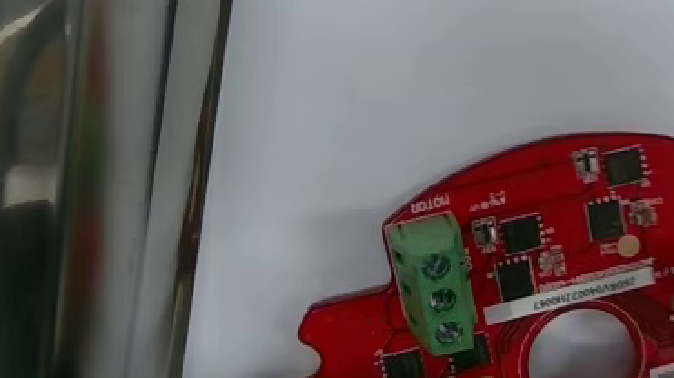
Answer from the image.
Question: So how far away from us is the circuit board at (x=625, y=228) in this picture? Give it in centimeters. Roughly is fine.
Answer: The estimated depth of the circuit board at (x=625, y=228) from the camera is 11 centimeters.

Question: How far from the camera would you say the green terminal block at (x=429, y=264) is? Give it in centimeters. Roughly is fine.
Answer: The depth of the green terminal block at (x=429, y=264) is 10 centimeters.

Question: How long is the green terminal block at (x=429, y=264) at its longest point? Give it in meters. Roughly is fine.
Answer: Along its longest axis, the green terminal block at (x=429, y=264) measures 0.02 meters.

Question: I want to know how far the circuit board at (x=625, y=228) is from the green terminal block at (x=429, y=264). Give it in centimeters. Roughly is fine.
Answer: The vector from the circuit board at (x=625, y=228) to the green terminal block at (x=429, y=264) has a length of 4 centimeters.

